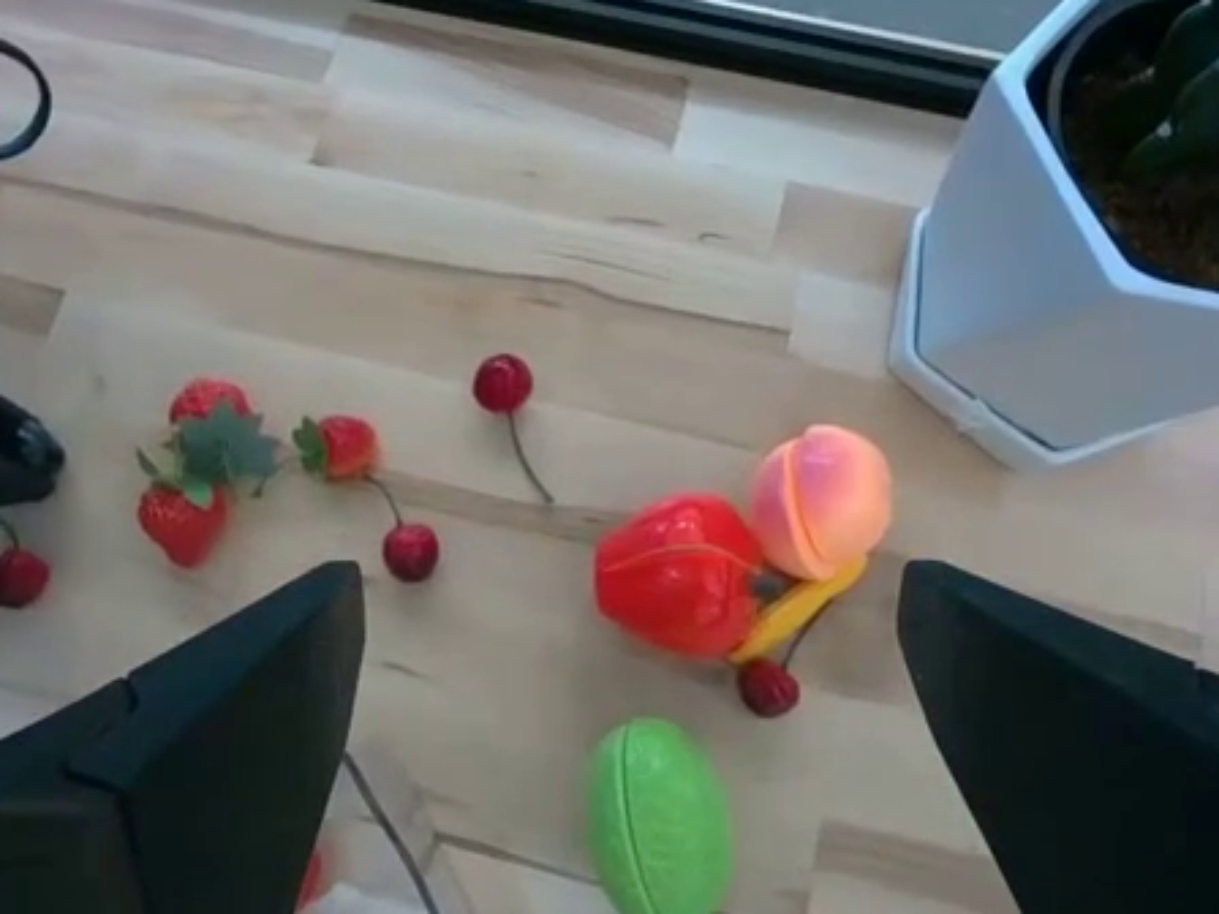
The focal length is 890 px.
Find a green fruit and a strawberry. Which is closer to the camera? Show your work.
Green fruit: pixel (659, 801), depth ≈ 29.0 cm
Strawberry: pixel (338, 439), depth ≈ 35.6 cm
Depths: 29.0 < 35.6
Answer: green fruit
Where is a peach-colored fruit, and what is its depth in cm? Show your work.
Pixel: (823, 482)
Edge pixels: (761, 537), (884, 463)
Size in the image = √((884 − 761)² + (537 − 463)²) = 144 px
True size ≈ 5.4 cm
Distance from the camera = focal length × true size / size in the image = 890 × 5.4 / 144 = 33.4 cm
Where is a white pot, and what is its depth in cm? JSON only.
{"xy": [1062, 352], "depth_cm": 28.3}
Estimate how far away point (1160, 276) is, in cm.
25.4
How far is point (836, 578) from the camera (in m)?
0.342
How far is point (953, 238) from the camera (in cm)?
31.5
